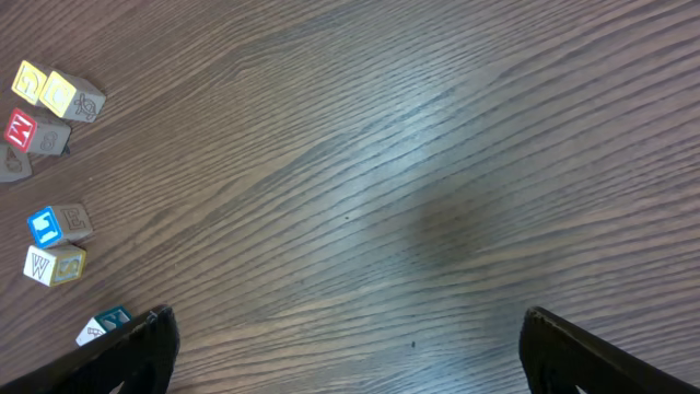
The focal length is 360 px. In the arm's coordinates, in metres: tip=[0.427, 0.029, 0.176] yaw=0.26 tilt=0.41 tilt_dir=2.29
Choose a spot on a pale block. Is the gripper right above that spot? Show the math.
Pale block: at (37, 132)
Where the gripper would land: (392, 227)
Offset right in the image ≈ -0.309 m
Offset up in the image ≈ 0.076 m
Image right, in the arm's axes = (cos(yaw), sin(yaw)) = (cos(0.26), sin(0.26)) = (0.966, 0.257)
Image up, in the arm's axes = (-sin(yaw), cos(yaw)) = (-0.257, 0.966)
Move = offset right × image right + offset up × image up = -0.309 × (0.966, 0.257) + 0.076 × (-0.257, 0.966) = (-0.318, -0.006) m
New position = tip + move = (0.427, 0.029) + (-0.318, -0.006) = (0.109, 0.023) m
Length of the move = √((-0.318)² + (-0.006)²) = 0.318 m
Lined up (within 0.02 m)? 0.318 ≥ 0.02, so no
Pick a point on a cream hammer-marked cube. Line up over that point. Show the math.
Cream hammer-marked cube: at (71, 97)
Where the gripper would land: (392, 227)
Offset right in the image ≈ -0.267 m
Offset up in the image ≈ 0.103 m
Image right, in the arm's axes = (cos(yaw), sin(yaw)) = (cos(0.26), sin(0.26)) = (0.966, 0.257)
Image up, in the arm's axes = (-sin(yaw), cos(yaw)) = (-0.257, 0.966)
Move = offset right × image right + offset up × image up = -0.267 × (0.966, 0.257) + 0.103 × (-0.257, 0.966) = (-0.284, 0.031) m
New position = tip + move = (0.427, 0.029) + (-0.284, 0.031) = (0.143, 0.060) m
Length of the move = √((-0.284)² + 0.031²) = 0.286 m
Lined up already (within 0.02 m)? 0.286 ≥ 0.02, so no
